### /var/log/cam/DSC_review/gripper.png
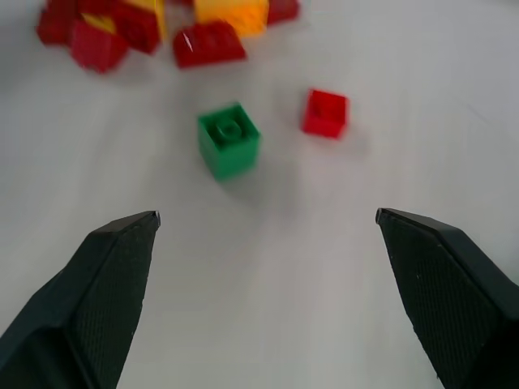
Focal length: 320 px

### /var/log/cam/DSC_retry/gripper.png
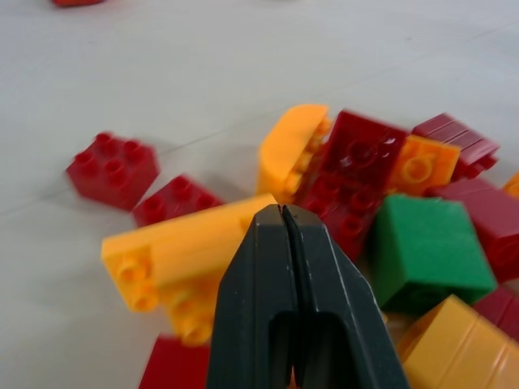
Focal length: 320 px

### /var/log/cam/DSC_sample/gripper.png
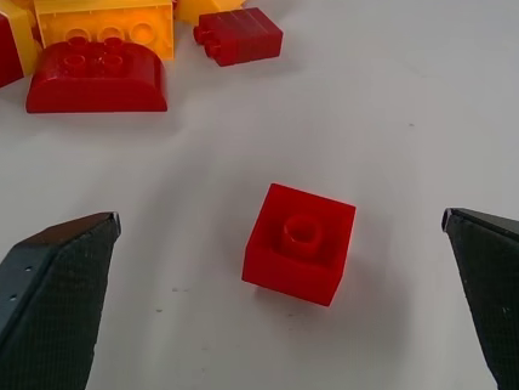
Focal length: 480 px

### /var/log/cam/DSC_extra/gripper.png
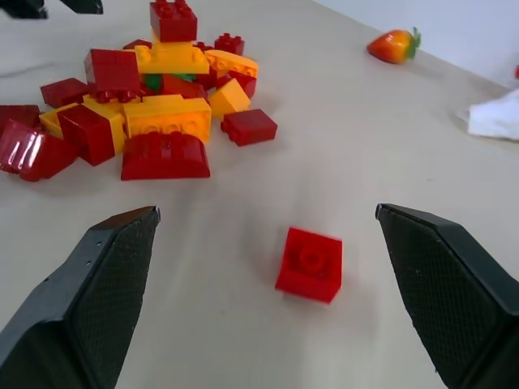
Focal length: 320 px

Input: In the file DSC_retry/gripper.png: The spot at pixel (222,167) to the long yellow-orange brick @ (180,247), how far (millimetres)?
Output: 73 mm
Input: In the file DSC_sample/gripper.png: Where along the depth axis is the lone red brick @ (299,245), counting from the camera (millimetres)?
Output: 151 mm
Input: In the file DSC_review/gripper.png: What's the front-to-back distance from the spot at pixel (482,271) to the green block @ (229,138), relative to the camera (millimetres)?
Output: 141 mm
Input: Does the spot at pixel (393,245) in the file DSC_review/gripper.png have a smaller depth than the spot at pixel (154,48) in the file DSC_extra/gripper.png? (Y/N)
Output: Y
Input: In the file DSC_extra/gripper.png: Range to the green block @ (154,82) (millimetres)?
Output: 285 mm
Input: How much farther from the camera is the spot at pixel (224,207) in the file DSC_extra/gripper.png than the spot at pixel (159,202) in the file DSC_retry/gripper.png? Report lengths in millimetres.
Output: 81 mm
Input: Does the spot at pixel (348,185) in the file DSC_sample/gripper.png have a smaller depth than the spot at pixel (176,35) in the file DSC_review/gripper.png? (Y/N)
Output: Y
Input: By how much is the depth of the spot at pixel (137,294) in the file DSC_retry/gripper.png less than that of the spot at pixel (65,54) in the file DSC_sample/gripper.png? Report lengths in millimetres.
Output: 102 mm
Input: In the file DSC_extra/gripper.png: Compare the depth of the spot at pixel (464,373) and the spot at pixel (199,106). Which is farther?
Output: the spot at pixel (199,106)
